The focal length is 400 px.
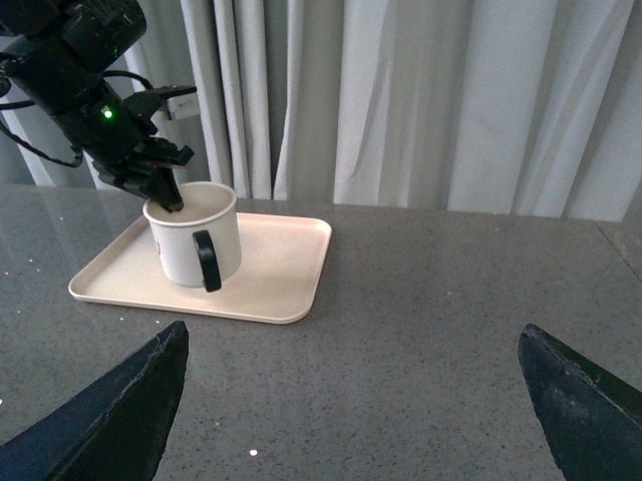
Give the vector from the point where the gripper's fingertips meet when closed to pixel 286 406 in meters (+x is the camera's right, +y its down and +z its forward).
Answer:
(-0.039, 0.121, 0.254)

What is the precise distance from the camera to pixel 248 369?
0.389 metres

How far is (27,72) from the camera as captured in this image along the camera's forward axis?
30.0 centimetres

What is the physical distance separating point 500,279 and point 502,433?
0.737 ft

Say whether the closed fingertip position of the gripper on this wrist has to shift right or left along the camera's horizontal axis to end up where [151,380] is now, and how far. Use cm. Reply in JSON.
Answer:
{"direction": "left", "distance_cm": 4.2}

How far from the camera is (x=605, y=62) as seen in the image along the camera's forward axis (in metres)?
0.487

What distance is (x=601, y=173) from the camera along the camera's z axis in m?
0.585

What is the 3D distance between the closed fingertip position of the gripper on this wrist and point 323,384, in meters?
0.294

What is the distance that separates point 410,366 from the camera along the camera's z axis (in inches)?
15.39

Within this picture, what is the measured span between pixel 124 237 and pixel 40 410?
0.909ft

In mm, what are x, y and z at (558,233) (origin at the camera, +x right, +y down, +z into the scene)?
(360, -17, 602)

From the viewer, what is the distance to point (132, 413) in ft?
0.243

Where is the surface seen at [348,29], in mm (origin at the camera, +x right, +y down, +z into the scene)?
(36, -283, 520)

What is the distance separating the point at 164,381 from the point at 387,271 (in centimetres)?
45.5

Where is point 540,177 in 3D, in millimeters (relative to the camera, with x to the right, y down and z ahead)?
(327, -101, 592)

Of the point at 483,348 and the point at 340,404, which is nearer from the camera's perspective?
the point at 340,404

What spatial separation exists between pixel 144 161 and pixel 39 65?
0.354ft

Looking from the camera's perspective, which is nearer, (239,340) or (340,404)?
(340,404)

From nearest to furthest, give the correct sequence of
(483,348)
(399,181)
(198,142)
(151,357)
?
(151,357) → (483,348) → (399,181) → (198,142)

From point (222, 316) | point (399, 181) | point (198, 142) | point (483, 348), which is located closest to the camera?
point (483, 348)

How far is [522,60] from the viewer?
19.73 inches

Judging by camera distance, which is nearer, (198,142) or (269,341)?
(269,341)

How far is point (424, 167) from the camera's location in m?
0.638

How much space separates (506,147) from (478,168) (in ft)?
0.159

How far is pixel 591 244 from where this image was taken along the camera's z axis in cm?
57.9

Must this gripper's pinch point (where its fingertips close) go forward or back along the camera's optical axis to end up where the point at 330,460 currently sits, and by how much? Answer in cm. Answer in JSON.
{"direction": "forward", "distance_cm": 21.2}

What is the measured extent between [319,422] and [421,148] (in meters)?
0.438
